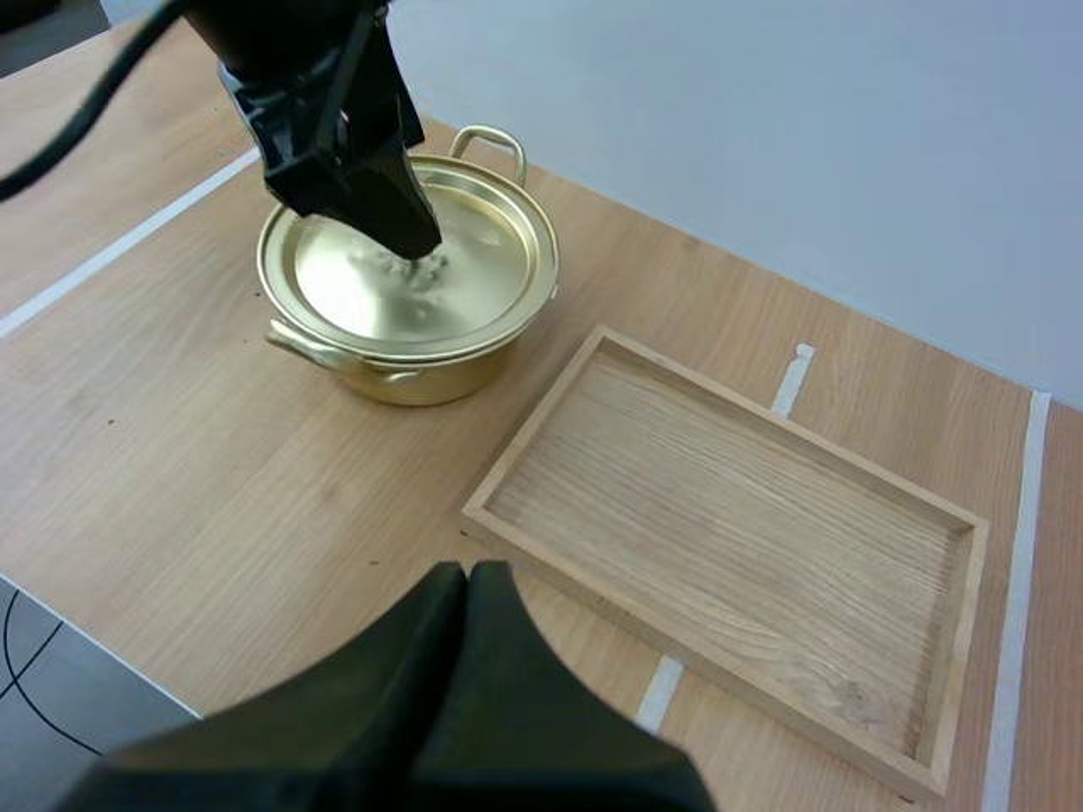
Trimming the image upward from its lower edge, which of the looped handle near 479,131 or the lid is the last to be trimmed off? the looped handle
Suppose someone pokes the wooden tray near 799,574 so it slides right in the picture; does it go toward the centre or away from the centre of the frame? away from the centre
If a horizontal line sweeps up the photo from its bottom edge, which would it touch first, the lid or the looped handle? the lid
